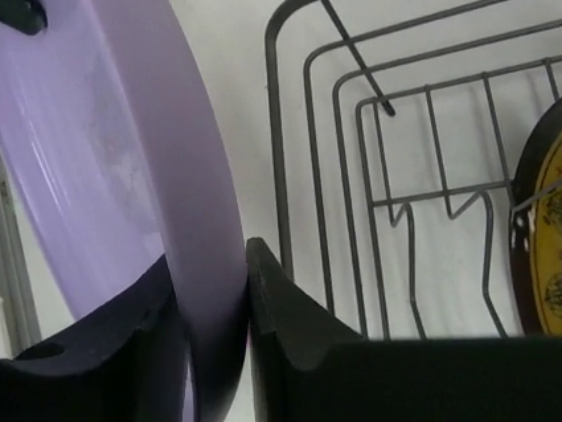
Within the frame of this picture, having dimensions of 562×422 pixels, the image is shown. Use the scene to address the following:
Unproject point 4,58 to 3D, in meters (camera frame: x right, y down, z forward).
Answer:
(-0.118, -0.065, 0.210)

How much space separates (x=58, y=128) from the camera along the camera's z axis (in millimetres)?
212

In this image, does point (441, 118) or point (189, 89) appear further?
point (441, 118)

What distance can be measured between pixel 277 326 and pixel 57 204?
172mm

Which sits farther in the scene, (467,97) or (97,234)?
(467,97)

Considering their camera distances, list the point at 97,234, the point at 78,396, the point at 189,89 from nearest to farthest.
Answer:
the point at 78,396 < the point at 189,89 < the point at 97,234

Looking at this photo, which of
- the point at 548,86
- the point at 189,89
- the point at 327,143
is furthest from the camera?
the point at 327,143

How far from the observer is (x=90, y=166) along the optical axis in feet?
0.68

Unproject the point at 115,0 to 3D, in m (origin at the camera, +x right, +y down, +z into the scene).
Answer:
(-0.029, -0.037, 0.087)

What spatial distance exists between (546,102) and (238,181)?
188 mm

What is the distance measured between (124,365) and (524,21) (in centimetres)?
31.4

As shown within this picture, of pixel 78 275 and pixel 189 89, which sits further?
pixel 78 275

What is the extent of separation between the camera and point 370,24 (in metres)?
0.34

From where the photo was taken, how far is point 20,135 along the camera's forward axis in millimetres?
222

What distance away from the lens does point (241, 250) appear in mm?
110

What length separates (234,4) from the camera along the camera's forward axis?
375 millimetres

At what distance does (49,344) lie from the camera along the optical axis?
0.08m

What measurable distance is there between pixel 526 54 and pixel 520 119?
0.04m

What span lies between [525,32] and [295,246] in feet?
0.58

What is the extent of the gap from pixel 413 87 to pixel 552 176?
103 mm

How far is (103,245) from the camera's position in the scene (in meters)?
0.21

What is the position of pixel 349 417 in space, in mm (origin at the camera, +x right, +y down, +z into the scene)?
(4, 12, 33)

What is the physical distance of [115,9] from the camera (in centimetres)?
8.6
